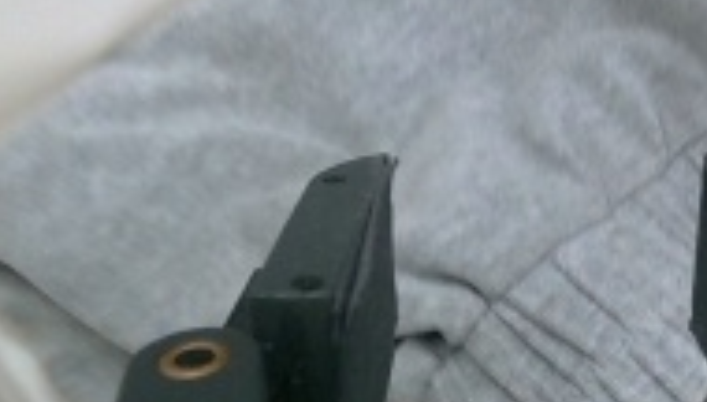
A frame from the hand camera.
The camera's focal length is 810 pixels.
How far from point 161,158 is the grey garment at 515,106? Report lengths in centimetres. A rough figure will do. 9 cm
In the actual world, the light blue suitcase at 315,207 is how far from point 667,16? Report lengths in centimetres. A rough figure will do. This photo doesn't show any light blue suitcase.
Work out how far point 552,221 is from the camera's viewpoint. Report lengths in centimetres. A rough figure will do. 17 cm
